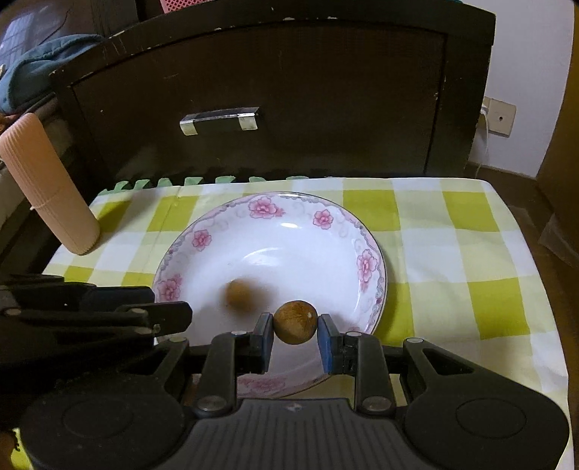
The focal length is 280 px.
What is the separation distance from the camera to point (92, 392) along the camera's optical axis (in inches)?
1.89

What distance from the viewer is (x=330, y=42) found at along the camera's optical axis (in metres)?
0.210

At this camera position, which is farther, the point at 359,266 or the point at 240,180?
the point at 240,180

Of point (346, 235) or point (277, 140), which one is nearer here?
point (346, 235)

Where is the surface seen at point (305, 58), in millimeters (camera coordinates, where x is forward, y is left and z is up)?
(226, -14, 167)

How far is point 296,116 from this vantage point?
0.900 feet

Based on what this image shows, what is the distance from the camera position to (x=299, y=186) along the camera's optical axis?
312mm

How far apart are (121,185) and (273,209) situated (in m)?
0.273

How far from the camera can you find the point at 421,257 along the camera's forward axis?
0.231 m

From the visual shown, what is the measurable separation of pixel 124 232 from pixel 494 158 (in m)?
0.854

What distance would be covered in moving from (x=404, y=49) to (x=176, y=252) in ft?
0.906

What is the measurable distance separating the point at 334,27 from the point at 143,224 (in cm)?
29.7

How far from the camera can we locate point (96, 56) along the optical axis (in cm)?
23.0

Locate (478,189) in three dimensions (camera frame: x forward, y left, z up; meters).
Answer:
(0.267, -0.216, 0.056)

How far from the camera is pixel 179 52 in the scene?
232mm

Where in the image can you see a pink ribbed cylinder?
(46, 189)

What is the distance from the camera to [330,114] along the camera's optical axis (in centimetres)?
26.6

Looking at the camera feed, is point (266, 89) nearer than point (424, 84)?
No
